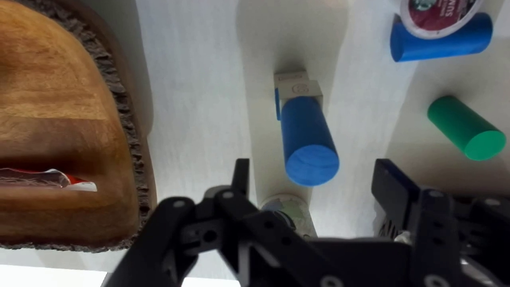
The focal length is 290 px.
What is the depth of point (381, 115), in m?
0.272
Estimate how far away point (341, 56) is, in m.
0.243
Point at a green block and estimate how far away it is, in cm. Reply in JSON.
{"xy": [471, 132], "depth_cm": 21.8}
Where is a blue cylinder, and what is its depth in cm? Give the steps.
Position in the image: (312, 162)
Edges: (283, 149), (330, 133)
Apparent span = √((330 − 283)² + (149 − 133)²) = 50 px
Physical span ≈ 2.7 cm
Distance = focal length × physical span ÷ apparent span = 290 × 2.7 ÷ 50 = 15.7 cm
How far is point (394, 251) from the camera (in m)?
0.091
